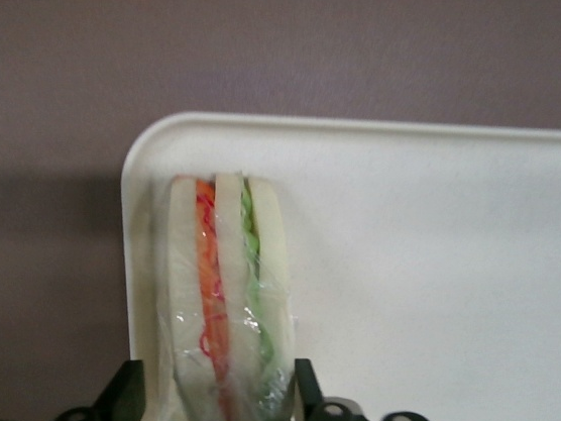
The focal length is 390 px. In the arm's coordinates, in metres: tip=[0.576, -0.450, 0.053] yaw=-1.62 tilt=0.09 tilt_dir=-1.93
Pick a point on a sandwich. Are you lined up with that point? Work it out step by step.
Sandwich: pixel (225, 322)
Where the gripper would land: (241, 371)
Gap right in the image ≈ -0.005 m
Gap up in the image ≈ 0.028 m
Image right, in the arm's axes = (cos(yaw), sin(yaw)) = (cos(-1.62), sin(-1.62)) = (-0.049, -0.999)
Image up, in the arm's axes = (-sin(yaw), cos(yaw)) = (0.999, -0.049)
Move = gap right × image right + gap up × image up = -0.005 × (-0.049, -0.999) + 0.028 × (0.999, -0.049) = (0.028, 0.004) m
Target = tip + move = (0.576, -0.450) + (0.028, 0.004) = (0.604, -0.446) m
Length of the move = √(0.028² + 0.004²) = 0.028 m
Lined up (within 0.02 m)? 0.028 ≥ 0.02, so no
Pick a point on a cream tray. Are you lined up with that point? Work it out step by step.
Cream tray: pixel (429, 261)
Where the gripper would land: (241, 371)
Gap right in the image ≈ 0.104 m
Gap up in the image ≈ 0.033 m
Image right, in the arm's axes = (cos(yaw), sin(yaw)) = (cos(-1.62), sin(-1.62)) = (-0.049, -0.999)
Image up, in the arm's axes = (-sin(yaw), cos(yaw)) = (0.999, -0.049)
Move = gap right × image right + gap up × image up = 0.104 × (-0.049, -0.999) + 0.033 × (0.999, -0.049) = (0.028, -0.106) m
Target = tip + move = (0.576, -0.450) + (0.028, -0.106) = (0.604, -0.556) m
Length of the move = √(0.028² + (-0.106)²) = 0.110 m
Lined up (within 0.02 m)? 0.110 ≥ 0.02, so no
